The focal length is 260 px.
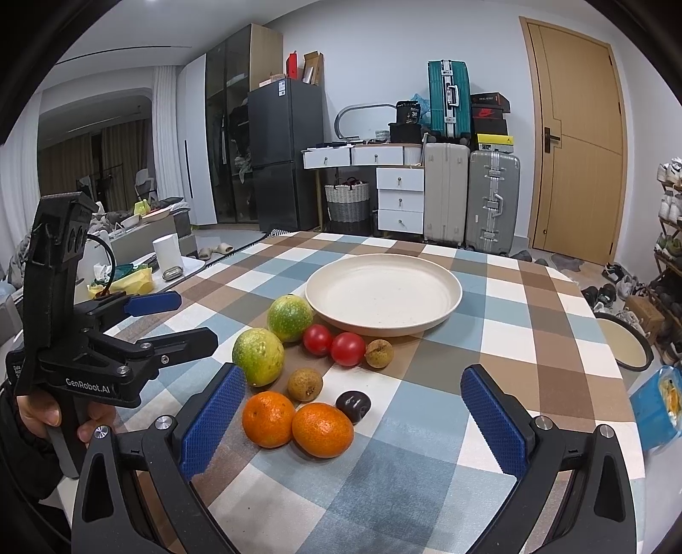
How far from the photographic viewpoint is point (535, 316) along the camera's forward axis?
11.93 inches

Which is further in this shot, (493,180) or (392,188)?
(392,188)

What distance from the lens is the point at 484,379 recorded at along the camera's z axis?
0.090 m

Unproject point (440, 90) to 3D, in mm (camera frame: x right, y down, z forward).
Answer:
(642, -1500, 1417)

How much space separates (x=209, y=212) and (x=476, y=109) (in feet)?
10.689

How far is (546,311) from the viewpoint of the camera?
31.2 centimetres

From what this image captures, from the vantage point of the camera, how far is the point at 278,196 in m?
2.283

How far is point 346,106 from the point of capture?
202.6 cm

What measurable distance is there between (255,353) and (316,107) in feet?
8.592

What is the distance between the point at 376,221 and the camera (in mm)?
2206

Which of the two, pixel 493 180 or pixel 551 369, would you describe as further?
pixel 493 180

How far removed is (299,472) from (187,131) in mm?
4021

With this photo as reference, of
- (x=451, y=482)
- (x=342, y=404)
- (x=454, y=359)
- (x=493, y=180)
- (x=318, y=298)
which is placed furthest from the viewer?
(x=493, y=180)

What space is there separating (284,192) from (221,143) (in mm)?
1269

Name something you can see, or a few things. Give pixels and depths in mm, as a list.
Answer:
- empty cream round plate [383, 294]: 370 mm

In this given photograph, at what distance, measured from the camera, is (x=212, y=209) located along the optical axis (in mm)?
2930

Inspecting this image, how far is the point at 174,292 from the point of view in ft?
0.658

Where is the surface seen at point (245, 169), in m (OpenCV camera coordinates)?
(-1.183, -1.365, 2.453)
